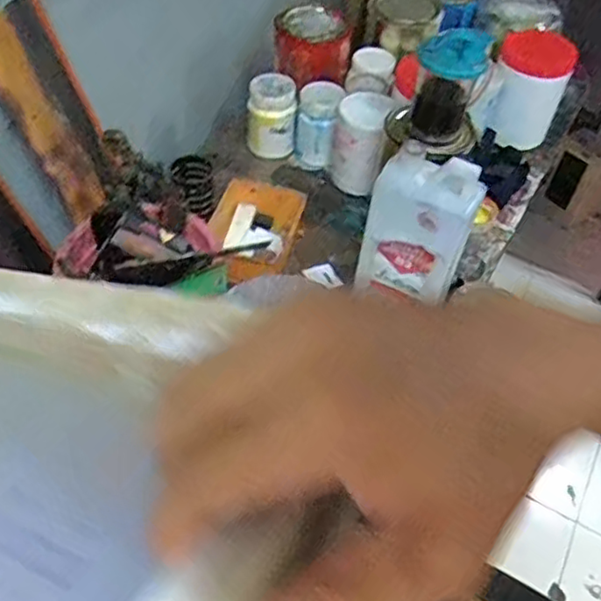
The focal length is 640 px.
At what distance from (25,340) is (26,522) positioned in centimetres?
13.3

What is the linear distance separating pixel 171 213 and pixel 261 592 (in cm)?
51.1

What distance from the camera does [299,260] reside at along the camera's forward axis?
81.9 cm

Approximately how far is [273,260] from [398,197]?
0.745 ft

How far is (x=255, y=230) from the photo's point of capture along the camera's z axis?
79.5 centimetres

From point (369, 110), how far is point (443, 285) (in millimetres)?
277

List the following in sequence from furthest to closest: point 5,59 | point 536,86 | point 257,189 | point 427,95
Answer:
point 536,86
point 257,189
point 427,95
point 5,59

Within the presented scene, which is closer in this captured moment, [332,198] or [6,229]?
[6,229]

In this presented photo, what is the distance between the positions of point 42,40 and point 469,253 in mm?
547

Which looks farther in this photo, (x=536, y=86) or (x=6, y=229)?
(x=536, y=86)

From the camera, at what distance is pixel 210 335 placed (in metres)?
0.270

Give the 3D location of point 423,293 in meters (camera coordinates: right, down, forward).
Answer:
(0.127, -0.007, 0.662)

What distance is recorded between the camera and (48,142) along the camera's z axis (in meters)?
0.672

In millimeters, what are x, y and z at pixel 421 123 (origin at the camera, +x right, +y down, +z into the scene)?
(141, -206, 746)

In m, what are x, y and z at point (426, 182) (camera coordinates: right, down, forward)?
(0.115, -0.108, 0.586)

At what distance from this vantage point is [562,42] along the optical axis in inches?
34.56

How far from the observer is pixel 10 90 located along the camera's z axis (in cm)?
63.3

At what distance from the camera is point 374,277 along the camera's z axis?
68.8 centimetres

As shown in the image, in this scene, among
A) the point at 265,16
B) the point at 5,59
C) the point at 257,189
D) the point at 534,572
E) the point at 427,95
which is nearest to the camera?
the point at 5,59

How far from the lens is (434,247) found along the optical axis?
623 mm

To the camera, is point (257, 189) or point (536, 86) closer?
point (257, 189)

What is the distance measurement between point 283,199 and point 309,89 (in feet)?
0.562

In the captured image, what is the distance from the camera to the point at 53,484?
0.903ft
